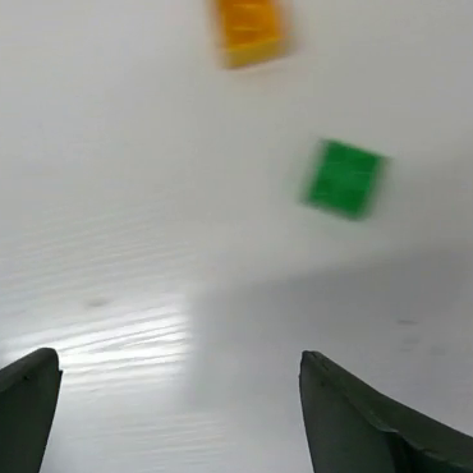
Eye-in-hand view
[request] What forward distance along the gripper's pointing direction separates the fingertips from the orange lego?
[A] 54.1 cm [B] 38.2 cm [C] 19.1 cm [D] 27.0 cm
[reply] [C]
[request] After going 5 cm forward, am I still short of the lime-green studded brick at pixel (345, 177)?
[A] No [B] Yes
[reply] [B]
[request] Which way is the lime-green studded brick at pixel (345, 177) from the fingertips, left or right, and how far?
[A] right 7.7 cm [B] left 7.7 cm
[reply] [A]
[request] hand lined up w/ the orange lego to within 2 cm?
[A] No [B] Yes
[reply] [A]
